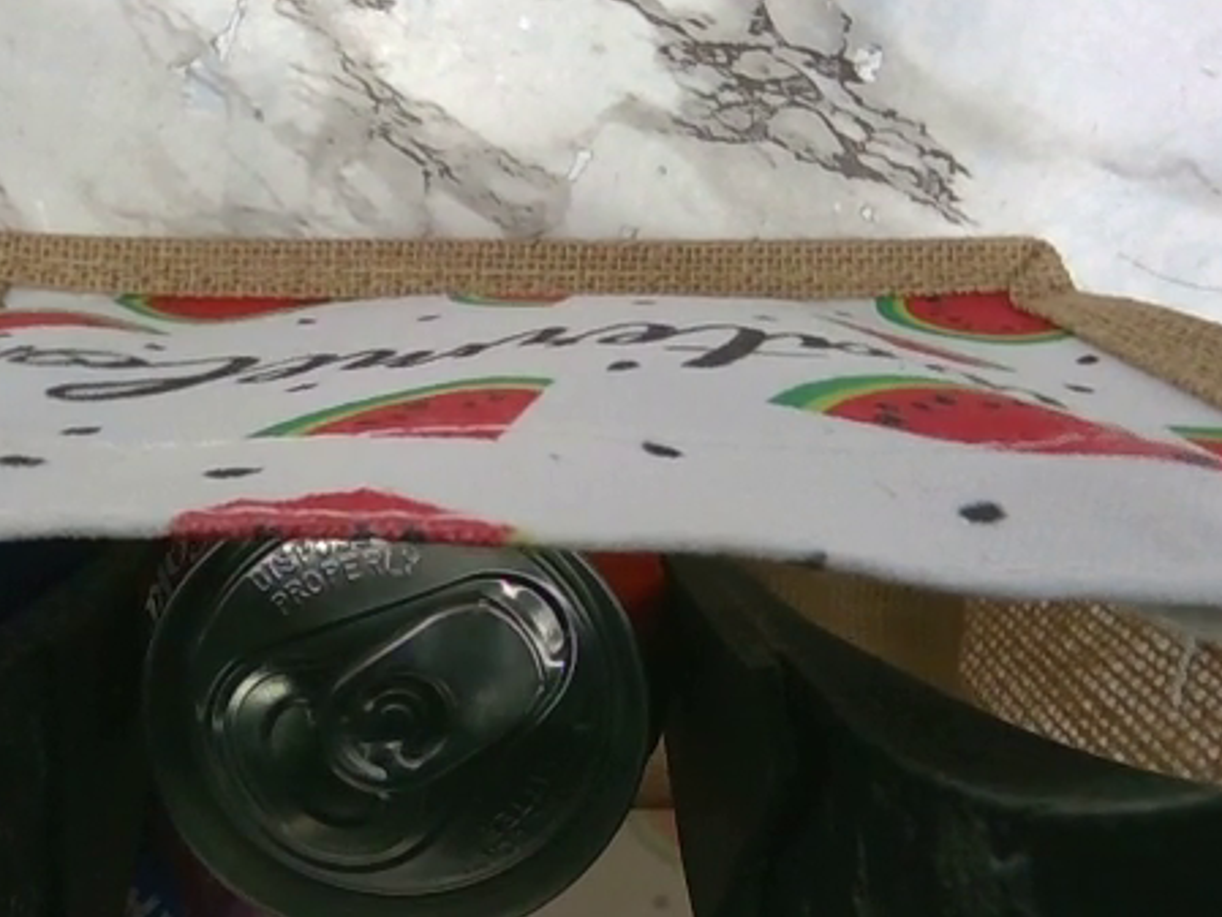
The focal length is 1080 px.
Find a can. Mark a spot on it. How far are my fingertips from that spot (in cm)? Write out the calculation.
Where the fingertips would meet: at (413, 558), depth ~ 14.9 cm
Can: at (398, 733), depth ~ 11.4 cm
Ahead = object depth - fingertip depth = 11.4 - 14.9 = -3.5 cm
Right of the fingertips ~ 0.0 cm
Down from the fingertips ~ 1.4 cm
Distance = sqrt(ahead**2 + right**2 + down**2) = sqrt((-3.5)**2 + 0.0**2 + 1.4**2) = 3.8 cm
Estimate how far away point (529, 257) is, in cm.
21.8
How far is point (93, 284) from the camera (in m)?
0.22
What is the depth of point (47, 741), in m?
0.10
